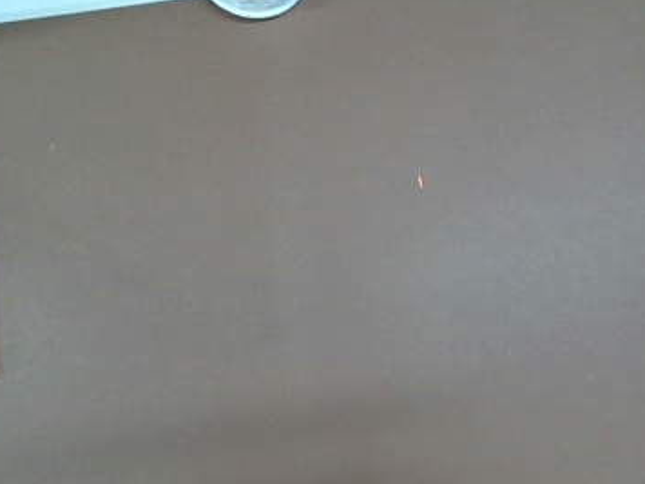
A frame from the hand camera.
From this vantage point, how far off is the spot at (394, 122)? Estimated at 25.4 in.
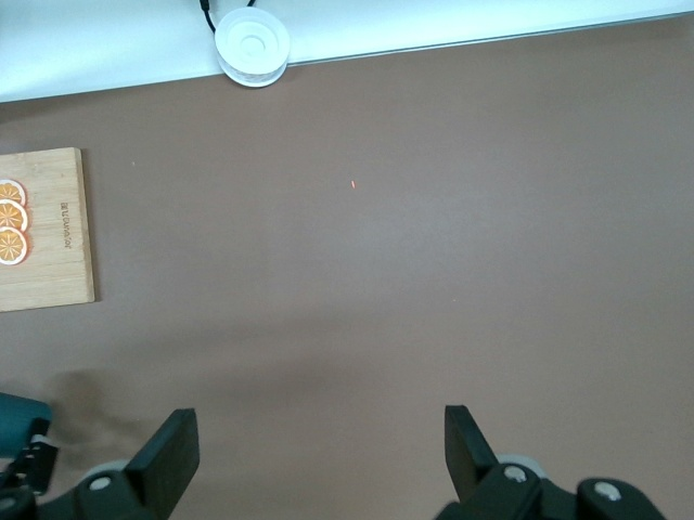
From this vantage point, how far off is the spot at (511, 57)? Estimated at 24.8 in.
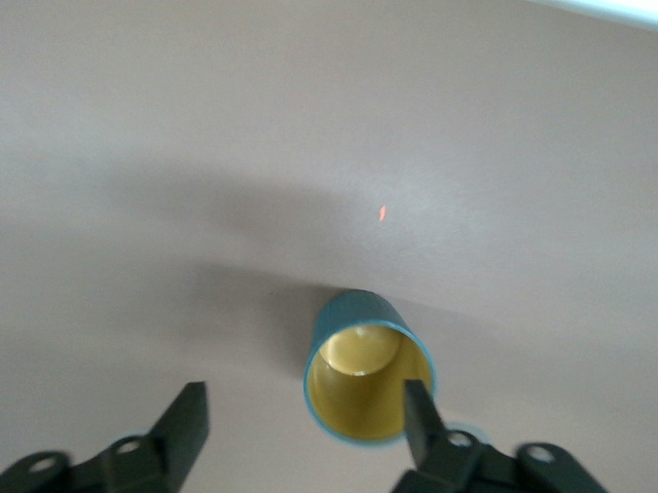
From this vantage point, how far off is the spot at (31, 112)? Estimated at 12.2 in.
